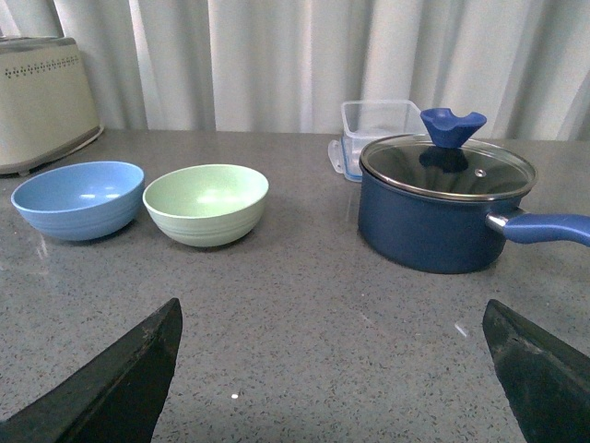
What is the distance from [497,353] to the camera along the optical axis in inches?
3.70

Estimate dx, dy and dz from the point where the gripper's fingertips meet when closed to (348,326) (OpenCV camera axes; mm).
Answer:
(36, 61, 204)

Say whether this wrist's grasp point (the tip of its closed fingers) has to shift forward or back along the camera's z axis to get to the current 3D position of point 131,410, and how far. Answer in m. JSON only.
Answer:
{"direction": "back", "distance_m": 0.025}

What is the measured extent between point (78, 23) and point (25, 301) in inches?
23.08

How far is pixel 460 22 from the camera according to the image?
65.9 cm

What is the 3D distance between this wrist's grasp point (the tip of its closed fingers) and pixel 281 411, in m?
0.17

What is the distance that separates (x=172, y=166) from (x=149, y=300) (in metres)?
0.33

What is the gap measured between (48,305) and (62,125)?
44.3cm

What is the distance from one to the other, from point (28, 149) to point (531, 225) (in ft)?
2.23

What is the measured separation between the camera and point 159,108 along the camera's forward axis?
2.517ft

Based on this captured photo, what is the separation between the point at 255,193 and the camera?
43.6 centimetres

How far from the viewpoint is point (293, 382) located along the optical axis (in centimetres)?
25.9

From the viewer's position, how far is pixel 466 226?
32.8cm

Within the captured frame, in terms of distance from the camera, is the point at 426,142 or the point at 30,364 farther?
the point at 426,142

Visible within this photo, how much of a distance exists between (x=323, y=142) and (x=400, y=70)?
19.4 cm

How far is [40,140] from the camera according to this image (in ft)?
1.94

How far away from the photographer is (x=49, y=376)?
0.863ft

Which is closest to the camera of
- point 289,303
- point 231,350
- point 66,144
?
point 231,350

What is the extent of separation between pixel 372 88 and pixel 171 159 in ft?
1.32

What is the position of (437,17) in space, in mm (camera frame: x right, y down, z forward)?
(257, -378, 658)

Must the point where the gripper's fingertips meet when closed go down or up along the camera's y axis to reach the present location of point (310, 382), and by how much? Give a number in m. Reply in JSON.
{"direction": "down", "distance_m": 0.088}

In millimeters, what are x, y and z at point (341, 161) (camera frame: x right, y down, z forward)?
(76, -106, 604)

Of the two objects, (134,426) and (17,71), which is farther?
(17,71)

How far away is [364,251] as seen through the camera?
39.7 centimetres

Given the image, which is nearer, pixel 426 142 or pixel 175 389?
pixel 175 389

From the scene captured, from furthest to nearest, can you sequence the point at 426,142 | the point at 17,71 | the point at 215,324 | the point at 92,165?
the point at 17,71, the point at 92,165, the point at 426,142, the point at 215,324

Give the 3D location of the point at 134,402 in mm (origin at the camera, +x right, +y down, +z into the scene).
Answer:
(-33, 37, 75)
